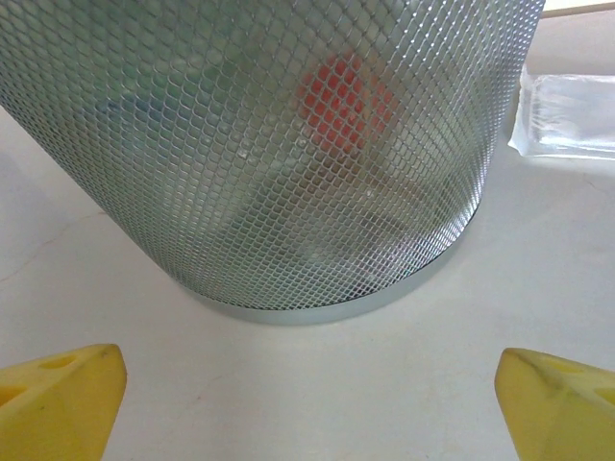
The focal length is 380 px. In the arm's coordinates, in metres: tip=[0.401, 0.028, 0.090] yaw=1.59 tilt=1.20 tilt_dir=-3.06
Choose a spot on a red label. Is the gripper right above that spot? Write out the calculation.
Red label: at (341, 96)
Going straight down, the gripper lands at: (339, 439)
Offset right in the image ≈ 0.014 m
Offset up in the image ≈ 0.054 m
Image right, in the arm's axes = (cos(yaw), sin(yaw)) = (cos(1.59), sin(1.59)) = (-0.019, 1.000)
Image up, in the arm's axes = (-sin(yaw), cos(yaw)) = (-1.000, -0.019)
Move = offset right · image right + offset up · image up = 0.014 · (-0.019, 1.000) + 0.054 · (-1.000, -0.019) = (-0.054, 0.013) m
Goal = tip + move = (0.401, 0.028) + (-0.054, 0.013) = (0.347, 0.041) m
Distance to move = √((-0.054)² + 0.013²) = 0.056 m
Lined up (within 0.02 m)? 0.056 ≥ 0.02, so no
